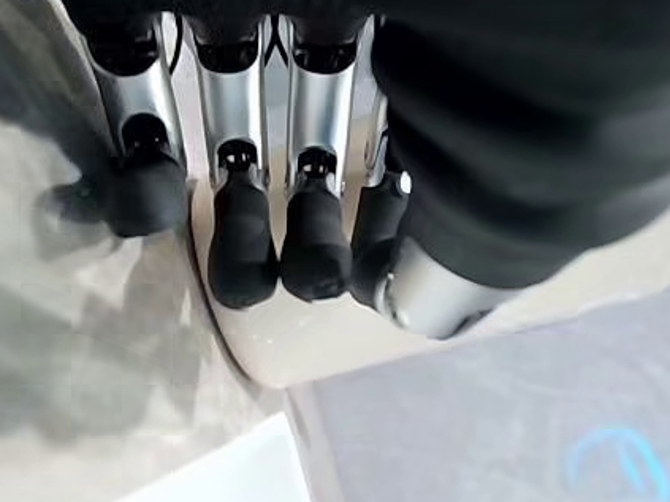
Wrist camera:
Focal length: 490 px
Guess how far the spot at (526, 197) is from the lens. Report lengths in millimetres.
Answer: around 63 mm
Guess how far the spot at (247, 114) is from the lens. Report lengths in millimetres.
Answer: around 129 mm
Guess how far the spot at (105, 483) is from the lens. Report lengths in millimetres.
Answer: around 83 mm
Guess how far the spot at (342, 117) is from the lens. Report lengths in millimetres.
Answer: around 129 mm
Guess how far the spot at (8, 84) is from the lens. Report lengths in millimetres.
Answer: around 85 mm
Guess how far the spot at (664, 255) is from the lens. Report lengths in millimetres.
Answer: around 163 mm
